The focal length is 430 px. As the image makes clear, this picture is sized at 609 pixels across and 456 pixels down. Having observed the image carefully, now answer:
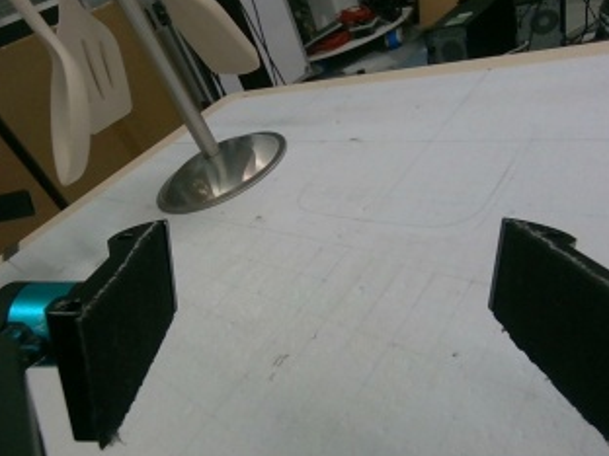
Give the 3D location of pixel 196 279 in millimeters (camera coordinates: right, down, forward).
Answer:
(-77, 37, 298)

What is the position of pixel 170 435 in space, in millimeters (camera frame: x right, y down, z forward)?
(-64, 100, 201)

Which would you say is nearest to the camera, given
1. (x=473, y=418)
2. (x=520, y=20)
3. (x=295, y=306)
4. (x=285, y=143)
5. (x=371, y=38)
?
(x=473, y=418)

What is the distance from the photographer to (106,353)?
0.068 m

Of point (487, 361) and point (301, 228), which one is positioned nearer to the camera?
point (487, 361)

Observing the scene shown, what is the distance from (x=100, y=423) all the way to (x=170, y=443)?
0.152 metres

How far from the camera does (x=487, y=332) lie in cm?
18.5

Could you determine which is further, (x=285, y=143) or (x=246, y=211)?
(x=285, y=143)

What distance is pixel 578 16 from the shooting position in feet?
5.630

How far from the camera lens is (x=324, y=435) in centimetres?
17.4

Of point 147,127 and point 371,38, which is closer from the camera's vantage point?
point 147,127

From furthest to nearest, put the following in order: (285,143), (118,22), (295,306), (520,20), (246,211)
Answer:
(118,22) > (520,20) > (285,143) > (246,211) > (295,306)

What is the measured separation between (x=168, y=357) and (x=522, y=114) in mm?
295

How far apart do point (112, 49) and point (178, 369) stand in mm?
318

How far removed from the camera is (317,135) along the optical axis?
0.423 metres

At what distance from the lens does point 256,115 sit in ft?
1.789

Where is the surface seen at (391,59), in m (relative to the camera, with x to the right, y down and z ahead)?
(0.539, -1.055, 2.658)

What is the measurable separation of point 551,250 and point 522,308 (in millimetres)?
15

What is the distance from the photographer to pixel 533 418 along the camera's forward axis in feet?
0.499

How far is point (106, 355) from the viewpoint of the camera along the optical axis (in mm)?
68

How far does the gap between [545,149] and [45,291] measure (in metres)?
0.287

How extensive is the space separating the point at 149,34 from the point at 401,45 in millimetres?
2742

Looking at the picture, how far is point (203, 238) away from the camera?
1.122 ft
